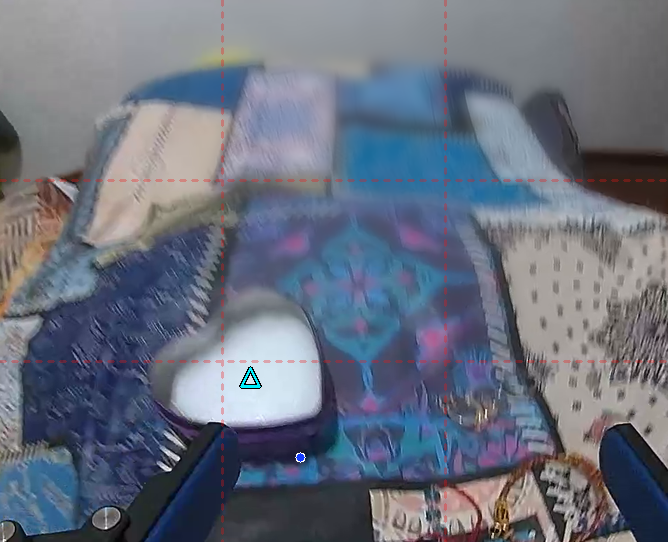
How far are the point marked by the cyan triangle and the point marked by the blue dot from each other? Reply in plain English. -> Around 4.9 cm.
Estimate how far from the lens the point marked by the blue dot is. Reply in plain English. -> About 20.5 cm from the camera.
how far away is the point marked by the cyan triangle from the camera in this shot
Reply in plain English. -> Approximately 22.1 cm.
